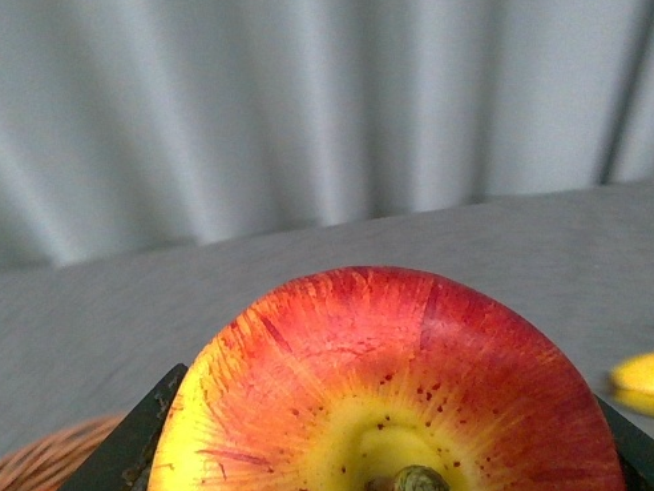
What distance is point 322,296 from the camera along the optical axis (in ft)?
0.241

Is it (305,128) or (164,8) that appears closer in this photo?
(164,8)

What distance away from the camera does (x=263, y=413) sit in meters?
0.065

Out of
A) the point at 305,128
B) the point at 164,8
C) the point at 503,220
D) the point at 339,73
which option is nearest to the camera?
the point at 164,8

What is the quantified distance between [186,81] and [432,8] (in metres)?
0.181

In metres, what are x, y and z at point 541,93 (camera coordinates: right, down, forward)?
(0.167, -0.118, 0.423)

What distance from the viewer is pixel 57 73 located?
15.34 inches

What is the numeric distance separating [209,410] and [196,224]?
429 millimetres

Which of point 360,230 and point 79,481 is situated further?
point 360,230

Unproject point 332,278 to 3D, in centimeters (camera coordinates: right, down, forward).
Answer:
(0.1, 0.5, 7.6)

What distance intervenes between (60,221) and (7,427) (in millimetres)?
179

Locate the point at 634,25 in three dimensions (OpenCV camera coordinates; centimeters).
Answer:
(21.3, -15.2, 37.8)

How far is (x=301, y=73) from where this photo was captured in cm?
39.5

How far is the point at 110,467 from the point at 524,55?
16.79 inches

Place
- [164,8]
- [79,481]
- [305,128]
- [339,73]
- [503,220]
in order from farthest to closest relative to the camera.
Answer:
[503,220] > [305,128] > [339,73] > [164,8] > [79,481]

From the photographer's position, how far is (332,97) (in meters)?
0.403

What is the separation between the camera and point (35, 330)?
1.357ft

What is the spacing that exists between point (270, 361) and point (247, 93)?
15.06 inches

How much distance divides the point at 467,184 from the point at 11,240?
0.429m

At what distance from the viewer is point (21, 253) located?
0.494m

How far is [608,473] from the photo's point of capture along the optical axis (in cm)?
6.8

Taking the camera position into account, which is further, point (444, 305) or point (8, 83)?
point (8, 83)

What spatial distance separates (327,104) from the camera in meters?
0.405
